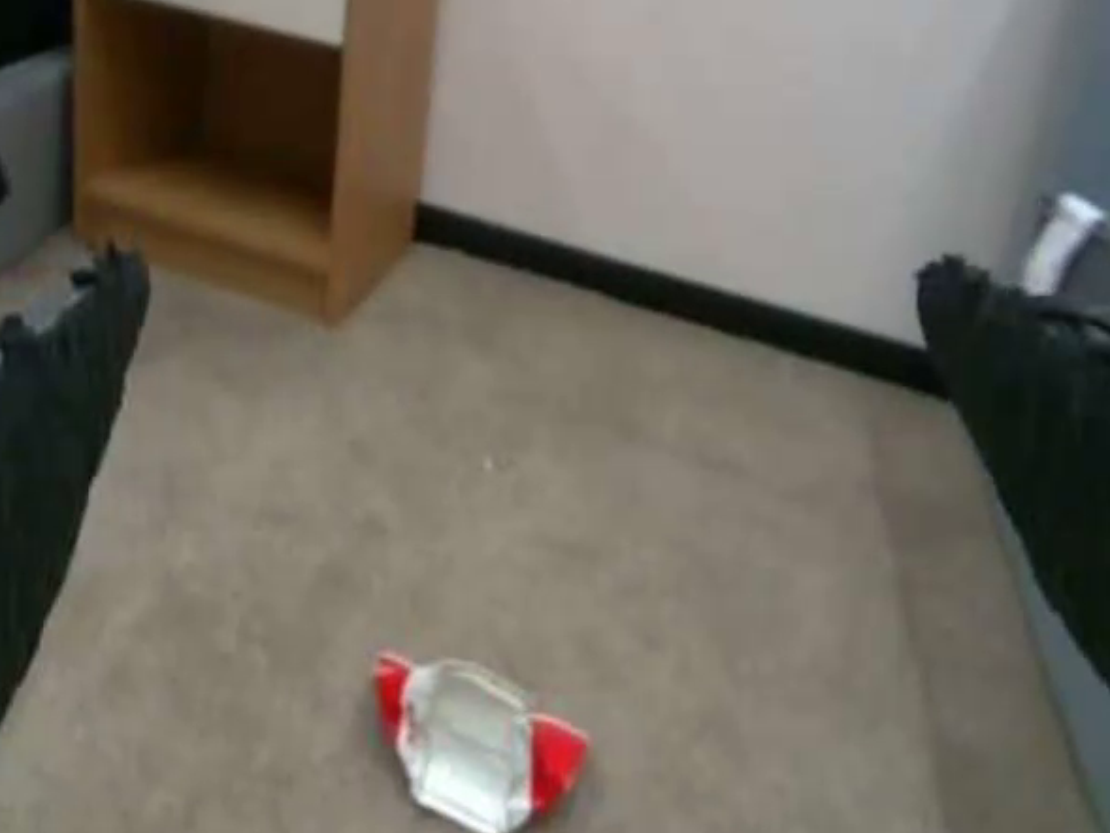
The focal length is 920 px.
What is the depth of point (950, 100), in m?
1.208
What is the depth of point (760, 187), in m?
1.303
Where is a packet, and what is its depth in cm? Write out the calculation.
Position in the image: (475, 743)
Opposite edges: (376, 699), (566, 795)
Size in pixels = sqrt((566 - 376)^2 + (795 - 699)^2) = 213 px
Real size ≈ 14.2 cm
Distance = focal length * real size / size in pixels = 920 * 14.2 / 213 = 61.3 cm
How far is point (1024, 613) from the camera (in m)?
0.913
